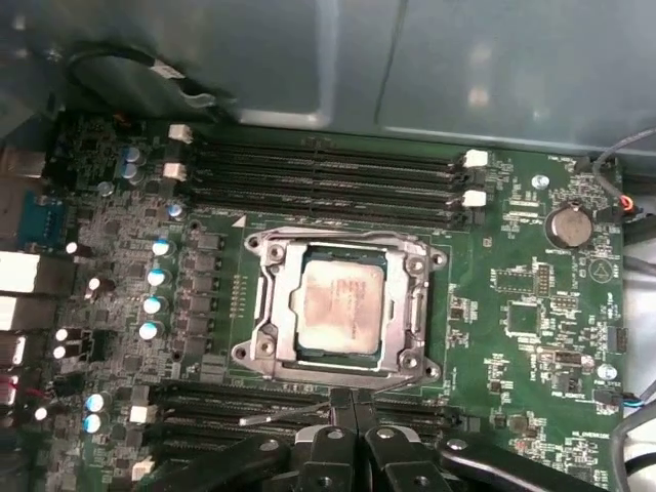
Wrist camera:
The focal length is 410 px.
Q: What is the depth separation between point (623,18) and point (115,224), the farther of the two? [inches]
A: 3.4
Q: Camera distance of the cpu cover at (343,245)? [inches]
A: 8.0
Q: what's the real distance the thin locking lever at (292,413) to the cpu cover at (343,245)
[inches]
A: 3.4
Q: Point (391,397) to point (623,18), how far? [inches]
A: 6.7
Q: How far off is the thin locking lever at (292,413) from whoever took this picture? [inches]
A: 7.7
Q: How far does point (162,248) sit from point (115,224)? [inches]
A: 1.3
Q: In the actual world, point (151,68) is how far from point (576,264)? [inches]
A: 8.8
